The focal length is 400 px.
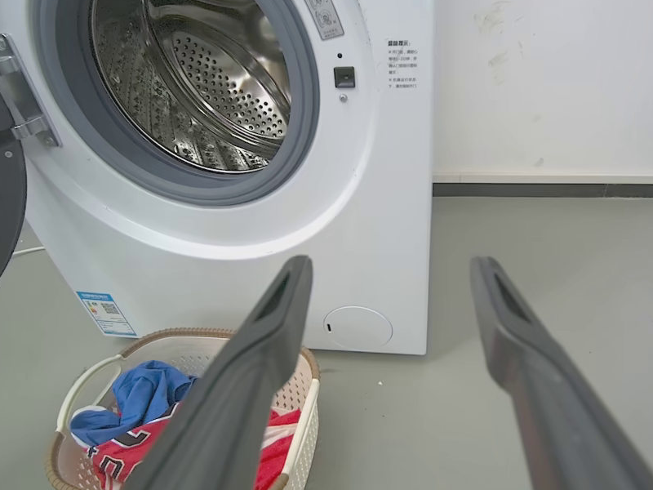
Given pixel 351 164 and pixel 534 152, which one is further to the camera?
pixel 534 152

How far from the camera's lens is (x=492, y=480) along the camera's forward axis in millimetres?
526

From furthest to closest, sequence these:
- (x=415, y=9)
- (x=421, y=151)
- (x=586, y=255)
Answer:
(x=586, y=255) → (x=421, y=151) → (x=415, y=9)

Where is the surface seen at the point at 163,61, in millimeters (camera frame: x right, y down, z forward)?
(-334, -379, 880)

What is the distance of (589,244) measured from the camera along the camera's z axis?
2.877ft

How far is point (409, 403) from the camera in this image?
2.101ft

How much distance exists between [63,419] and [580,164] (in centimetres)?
116.7

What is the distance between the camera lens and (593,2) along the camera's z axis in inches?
30.82

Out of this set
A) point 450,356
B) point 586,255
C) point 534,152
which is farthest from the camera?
point 534,152

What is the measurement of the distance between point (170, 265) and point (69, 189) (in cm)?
17.0

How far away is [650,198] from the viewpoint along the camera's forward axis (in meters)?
0.984

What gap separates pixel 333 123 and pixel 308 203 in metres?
0.118

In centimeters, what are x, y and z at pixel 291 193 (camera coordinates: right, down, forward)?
(-4.6, -6.9, 55.0)

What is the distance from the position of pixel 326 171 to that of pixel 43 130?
1.237ft

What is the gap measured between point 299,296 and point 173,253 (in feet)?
1.903

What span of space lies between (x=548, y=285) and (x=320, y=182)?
22.43 inches

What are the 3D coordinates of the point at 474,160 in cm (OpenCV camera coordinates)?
(39.7, -23.0, 104.7)

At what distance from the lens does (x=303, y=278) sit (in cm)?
10.5

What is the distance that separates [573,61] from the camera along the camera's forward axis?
856 mm

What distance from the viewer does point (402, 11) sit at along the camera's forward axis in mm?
375

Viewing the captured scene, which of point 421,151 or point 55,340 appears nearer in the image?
point 421,151

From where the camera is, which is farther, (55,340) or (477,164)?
(477,164)

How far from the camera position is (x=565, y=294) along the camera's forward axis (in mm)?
770
